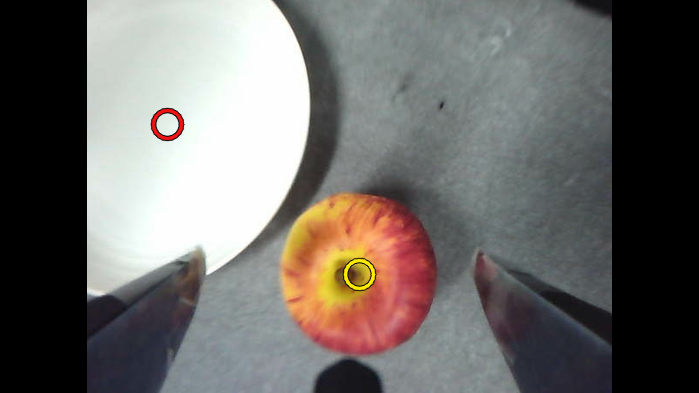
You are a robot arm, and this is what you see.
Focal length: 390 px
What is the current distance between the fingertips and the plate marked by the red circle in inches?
Roughly 6.8 inches.
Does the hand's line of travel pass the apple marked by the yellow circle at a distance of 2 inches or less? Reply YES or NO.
YES.
